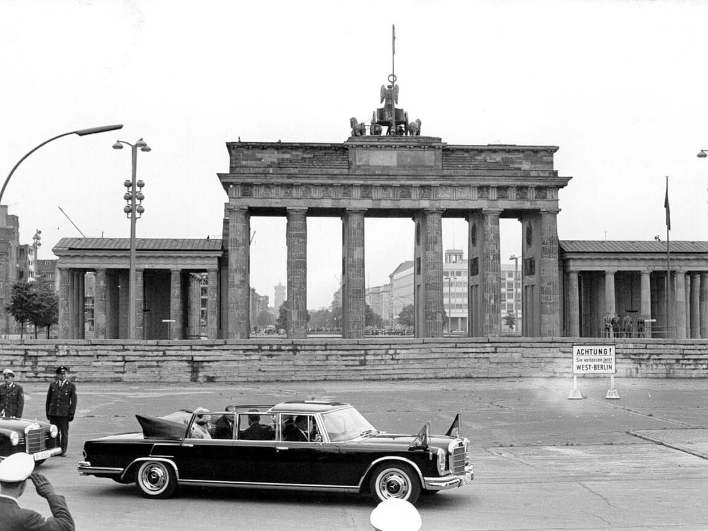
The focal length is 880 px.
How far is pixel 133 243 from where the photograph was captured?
142ft

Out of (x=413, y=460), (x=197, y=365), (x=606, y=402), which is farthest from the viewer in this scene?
(x=197, y=365)

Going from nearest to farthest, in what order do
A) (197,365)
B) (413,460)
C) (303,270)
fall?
(413,460) → (197,365) → (303,270)

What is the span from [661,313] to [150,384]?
45119mm

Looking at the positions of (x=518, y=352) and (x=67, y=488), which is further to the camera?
(x=518, y=352)

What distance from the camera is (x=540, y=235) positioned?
62.9m

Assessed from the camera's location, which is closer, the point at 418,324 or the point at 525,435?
the point at 525,435

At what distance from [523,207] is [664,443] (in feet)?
140

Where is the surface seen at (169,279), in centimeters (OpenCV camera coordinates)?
(-1439, 107, 6873)

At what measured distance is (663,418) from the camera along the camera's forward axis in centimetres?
2535

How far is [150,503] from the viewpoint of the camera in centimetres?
1350

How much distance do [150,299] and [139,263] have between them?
6741mm

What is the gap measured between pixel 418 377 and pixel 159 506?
28.3 m

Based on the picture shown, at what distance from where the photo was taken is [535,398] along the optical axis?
103ft

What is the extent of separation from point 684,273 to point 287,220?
30161 millimetres

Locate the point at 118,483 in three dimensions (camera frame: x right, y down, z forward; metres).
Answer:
(-4.10, 3.79, 15.35)

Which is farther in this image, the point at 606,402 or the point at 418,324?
the point at 418,324

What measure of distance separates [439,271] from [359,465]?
157 ft

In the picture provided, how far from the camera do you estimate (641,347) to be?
41271 millimetres

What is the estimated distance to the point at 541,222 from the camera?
206 ft

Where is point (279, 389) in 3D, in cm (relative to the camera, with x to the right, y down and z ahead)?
(-297, 500, 3542)

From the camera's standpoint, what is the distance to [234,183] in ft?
199

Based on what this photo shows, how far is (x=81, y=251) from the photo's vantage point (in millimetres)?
62436
